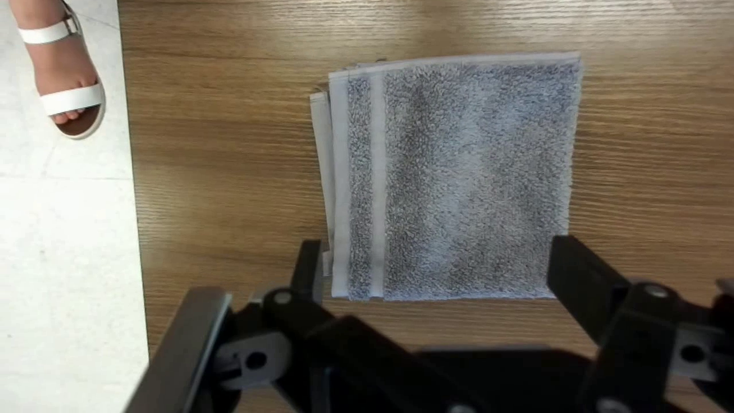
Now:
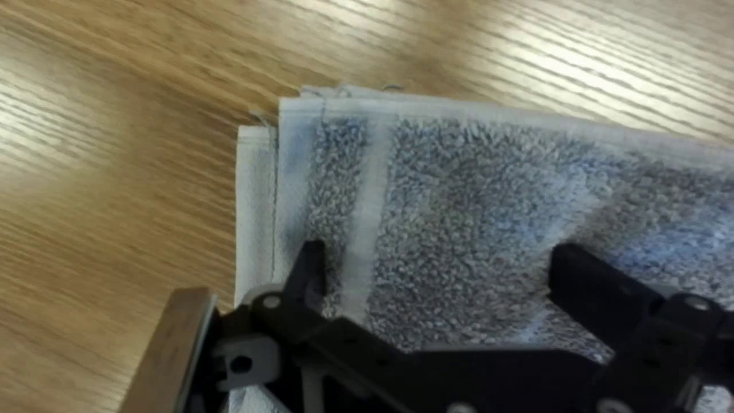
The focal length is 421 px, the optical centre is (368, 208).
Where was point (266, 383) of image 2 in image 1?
on the gripper
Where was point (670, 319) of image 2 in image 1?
on the gripper
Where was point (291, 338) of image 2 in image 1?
on the gripper
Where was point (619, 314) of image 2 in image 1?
on the gripper
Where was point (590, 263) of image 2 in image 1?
on the gripper
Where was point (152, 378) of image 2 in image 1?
on the gripper
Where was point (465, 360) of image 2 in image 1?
on the gripper
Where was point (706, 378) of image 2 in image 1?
on the gripper
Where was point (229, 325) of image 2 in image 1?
on the gripper
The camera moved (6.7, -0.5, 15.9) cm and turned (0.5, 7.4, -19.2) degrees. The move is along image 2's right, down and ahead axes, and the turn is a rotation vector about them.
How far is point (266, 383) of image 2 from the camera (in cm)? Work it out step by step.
Match in image 1: it moves with the camera, so can't triangulate
Depth by eye ≈ 11.5 cm
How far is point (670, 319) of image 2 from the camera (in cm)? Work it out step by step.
Match in image 1: it moves with the camera, so can't triangulate
Depth by eye ≈ 10.3 cm
